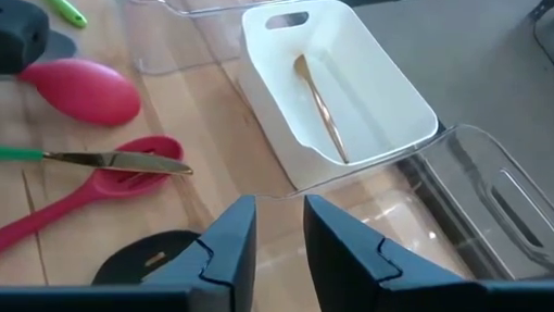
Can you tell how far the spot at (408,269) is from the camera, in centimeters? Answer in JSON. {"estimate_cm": 6.5}
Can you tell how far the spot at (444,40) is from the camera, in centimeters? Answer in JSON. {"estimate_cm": 213.3}
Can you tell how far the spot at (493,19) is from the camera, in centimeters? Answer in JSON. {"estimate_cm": 240.4}
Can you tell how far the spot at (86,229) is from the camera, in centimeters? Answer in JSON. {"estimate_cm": 28.8}
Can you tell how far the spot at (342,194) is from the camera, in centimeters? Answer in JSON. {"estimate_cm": 37.4}
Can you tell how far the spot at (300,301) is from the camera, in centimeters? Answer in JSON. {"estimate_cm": 30.7}
